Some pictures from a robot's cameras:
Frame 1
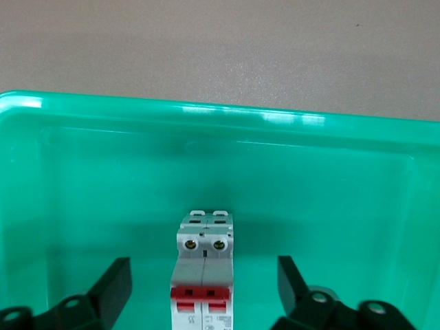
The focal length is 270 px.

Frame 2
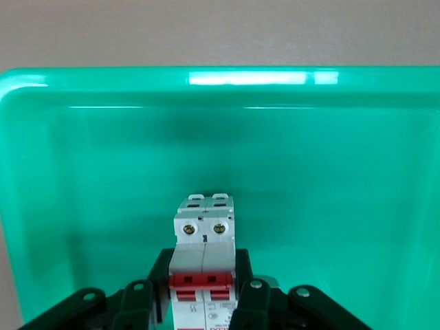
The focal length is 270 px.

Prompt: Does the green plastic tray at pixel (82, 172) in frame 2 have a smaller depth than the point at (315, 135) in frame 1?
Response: no

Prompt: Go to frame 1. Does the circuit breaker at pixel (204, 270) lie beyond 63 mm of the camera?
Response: yes

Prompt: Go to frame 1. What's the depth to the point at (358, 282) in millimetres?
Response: 214 mm

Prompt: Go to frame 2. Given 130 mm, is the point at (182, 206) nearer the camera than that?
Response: no

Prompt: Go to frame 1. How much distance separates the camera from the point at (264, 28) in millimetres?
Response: 179 mm

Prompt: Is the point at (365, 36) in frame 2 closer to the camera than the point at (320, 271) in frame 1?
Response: yes

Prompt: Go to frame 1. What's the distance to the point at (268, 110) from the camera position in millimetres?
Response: 158 mm

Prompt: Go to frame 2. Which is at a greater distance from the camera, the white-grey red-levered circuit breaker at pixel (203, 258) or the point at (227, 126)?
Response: the point at (227, 126)

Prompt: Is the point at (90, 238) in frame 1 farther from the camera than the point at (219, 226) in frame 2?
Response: yes

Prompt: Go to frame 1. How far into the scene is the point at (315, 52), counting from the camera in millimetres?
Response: 181 mm

